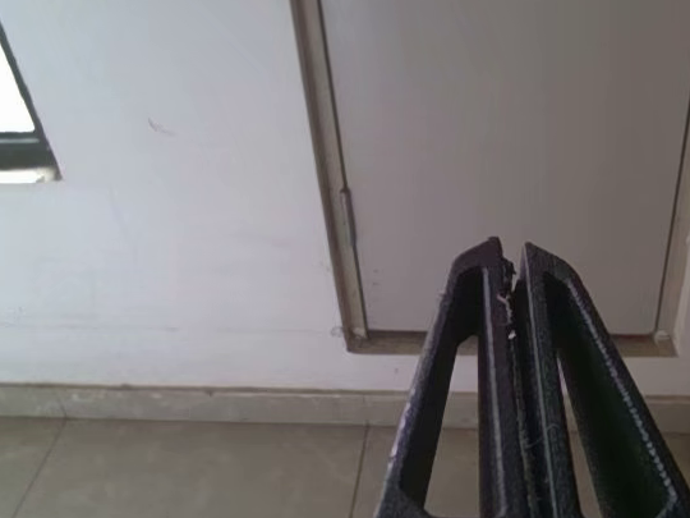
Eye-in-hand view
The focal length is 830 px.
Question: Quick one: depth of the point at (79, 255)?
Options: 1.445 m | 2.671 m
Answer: 1.445 m

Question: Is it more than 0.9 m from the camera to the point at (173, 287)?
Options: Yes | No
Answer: Yes

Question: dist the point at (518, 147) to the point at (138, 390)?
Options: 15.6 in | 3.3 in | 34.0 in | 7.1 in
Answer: 34.0 in

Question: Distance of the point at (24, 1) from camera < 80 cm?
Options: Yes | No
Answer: No

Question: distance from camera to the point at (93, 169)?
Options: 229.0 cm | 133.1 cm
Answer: 133.1 cm

